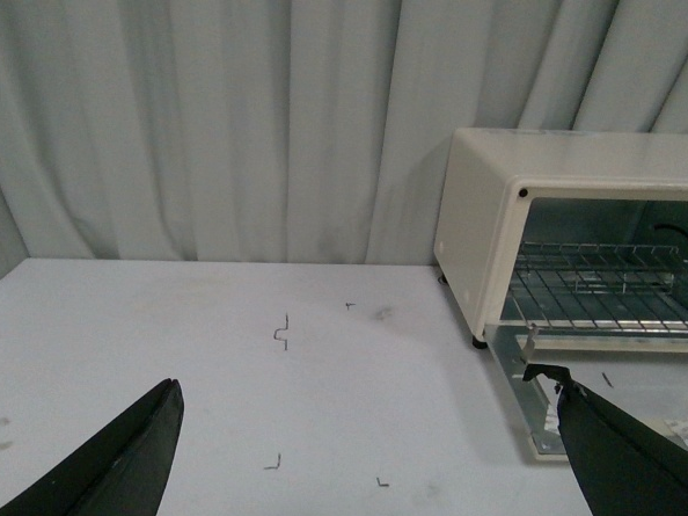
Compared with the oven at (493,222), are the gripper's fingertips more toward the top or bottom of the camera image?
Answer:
bottom
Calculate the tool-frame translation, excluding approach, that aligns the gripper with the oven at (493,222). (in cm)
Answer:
15.5 to the right, 9.5 down
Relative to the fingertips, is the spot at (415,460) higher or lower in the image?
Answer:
lower
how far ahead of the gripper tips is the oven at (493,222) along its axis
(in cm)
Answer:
32.4
